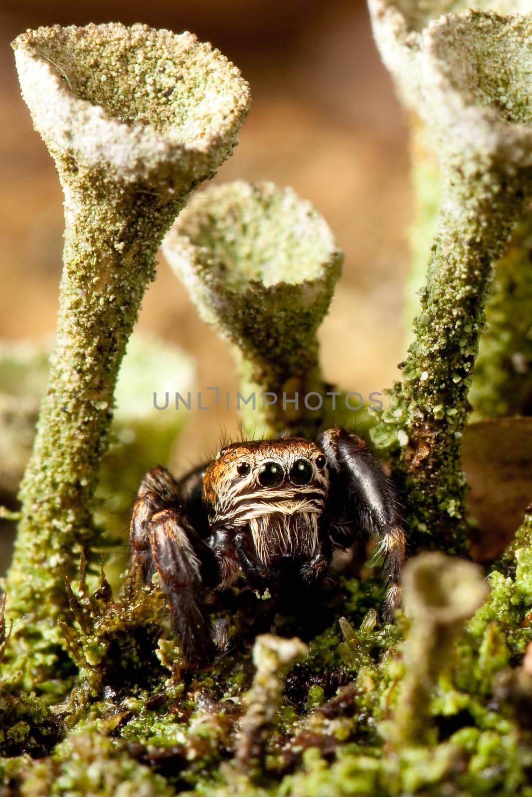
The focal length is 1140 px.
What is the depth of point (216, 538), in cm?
2.2
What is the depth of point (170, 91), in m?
0.021
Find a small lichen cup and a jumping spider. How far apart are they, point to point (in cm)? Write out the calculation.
Small lichen cup: pixel (112, 243), depth: about 2.1 cm
Jumping spider: pixel (260, 524), depth: about 2.2 cm
Offset across the image: about 0.6 cm
Depth offset = 2.2 - 2.1 = 0.1 cm
Distance = sqrt(offset across the image^2 + depth offset^2) = sqrt(0.6^2 + 0.1^2) = 0.6 cm
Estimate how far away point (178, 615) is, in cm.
2.0
